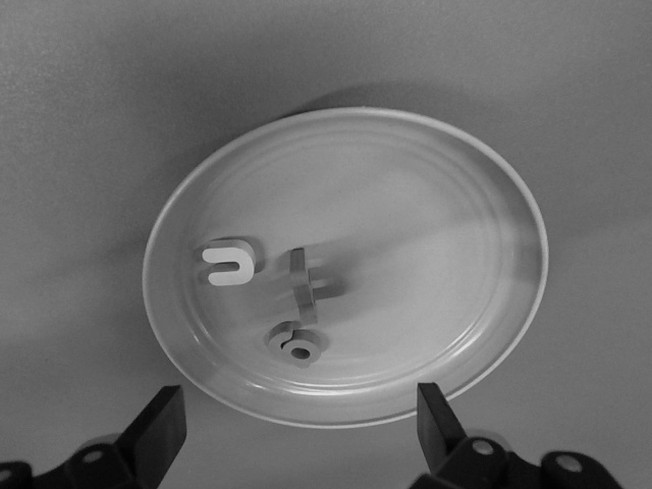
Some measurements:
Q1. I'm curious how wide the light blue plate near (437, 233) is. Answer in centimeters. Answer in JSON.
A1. {"value_cm": 18.8}

